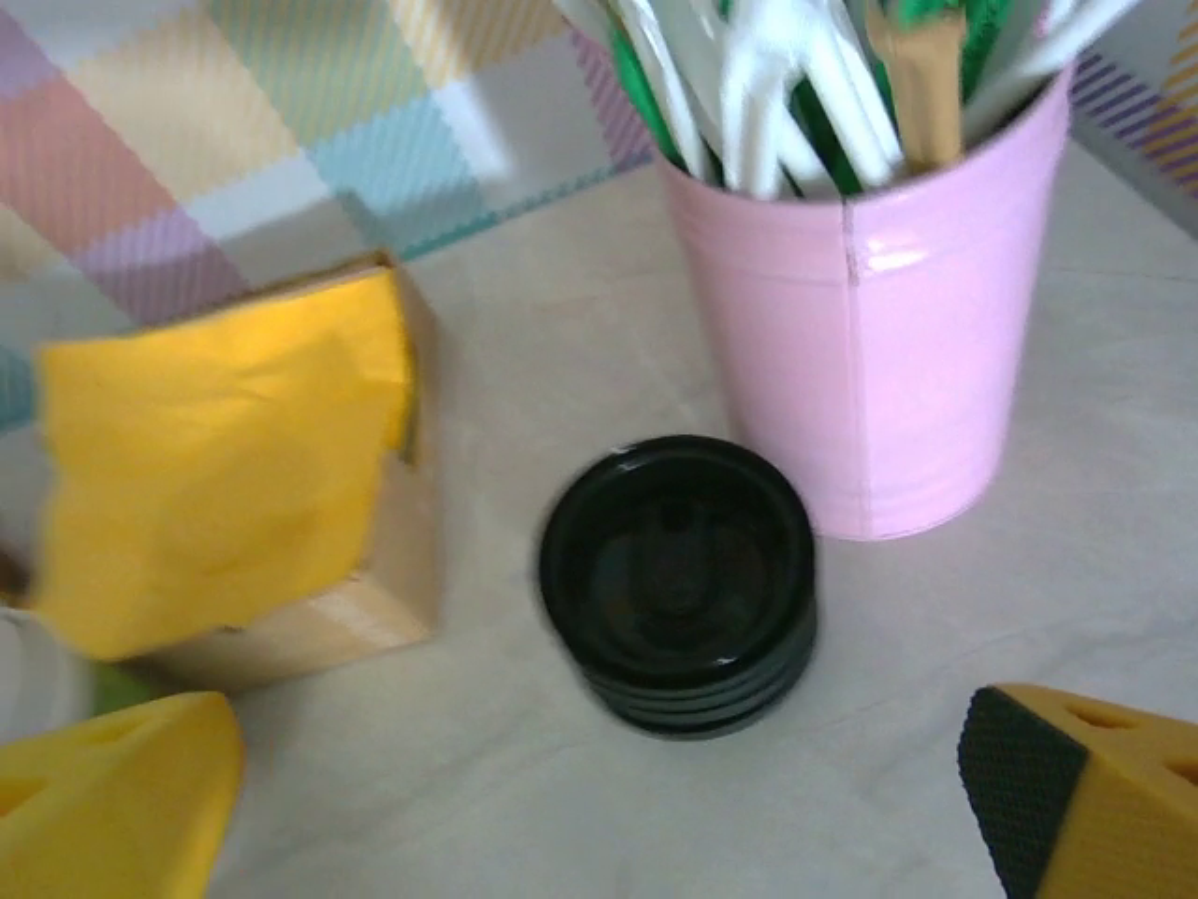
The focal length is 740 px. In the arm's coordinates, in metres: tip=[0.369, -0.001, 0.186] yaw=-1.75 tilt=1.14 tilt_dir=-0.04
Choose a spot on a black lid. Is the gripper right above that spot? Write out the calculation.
Black lid: at (678, 587)
Going straight down, the gripper lands at: (773, 896)
Error right in the picture ≈ -0.013 m
Error up in the picture ≈ 0.086 m
Picture right, in the arm's axes = (cos(yaw), sin(yaw)) = (cos(-1.75), sin(-1.75)) = (-0.178, -0.984)
Picture up, in the arm's axes = (-sin(yaw), cos(yaw)) = (0.984, -0.178)
Move = error right × picture right + error up × picture up = -0.013 × (-0.178, -0.984) + 0.086 × (0.984, -0.178) = (0.087, -0.003) m
Goal = tip + move = (0.369, -0.001) + (0.087, -0.003) = (0.456, -0.004) m
Distance to move = √(0.087² + (-0.003)²) = 0.087 m
Lined up (within 0.02 m)? 0.087 ≥ 0.02, so no
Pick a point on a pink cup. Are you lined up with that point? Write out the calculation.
Pink cup: at (871, 358)
Going straight down, the gripper lands at: (773, 896)
Error right in the picture ≈ 0.056 m
Error up in the picture ≈ 0.111 m
Picture right, in the arm's axes = (cos(yaw), sin(yaw)) = (cos(-1.75), sin(-1.75)) = (-0.178, -0.984)
Picture up, in the arm's axes = (-sin(yaw), cos(yaw)) = (0.984, -0.178)
Move = error right × picture right + error up × picture up = 0.056 × (-0.178, -0.984) + 0.111 × (0.984, -0.178) = (0.099, -0.075) m
Goal = tip + move = (0.369, -0.001) + (0.099, -0.075) = (0.468, -0.076) m
Distance to move = √(0.099² + (-0.075)²) = 0.124 m
Lined up (within 0.02 m)? 0.124 ≥ 0.02, so no
